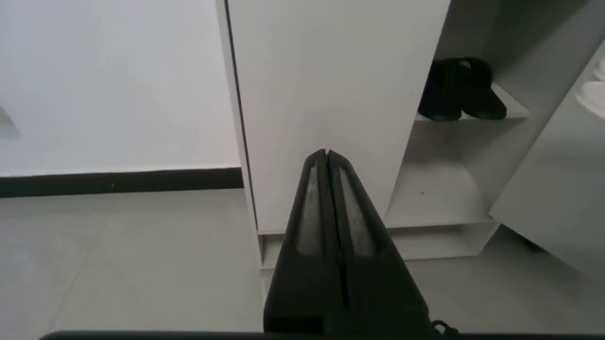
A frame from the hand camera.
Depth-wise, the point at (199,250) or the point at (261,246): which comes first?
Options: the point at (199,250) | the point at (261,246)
the point at (261,246)

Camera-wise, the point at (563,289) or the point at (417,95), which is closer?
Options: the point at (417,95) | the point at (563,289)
the point at (417,95)

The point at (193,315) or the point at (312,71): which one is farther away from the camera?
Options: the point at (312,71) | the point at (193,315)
the point at (193,315)

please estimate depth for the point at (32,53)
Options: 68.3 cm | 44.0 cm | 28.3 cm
68.3 cm

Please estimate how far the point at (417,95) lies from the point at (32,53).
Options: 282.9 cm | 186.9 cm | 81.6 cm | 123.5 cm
81.6 cm

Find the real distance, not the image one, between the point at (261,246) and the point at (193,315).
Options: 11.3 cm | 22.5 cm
22.5 cm

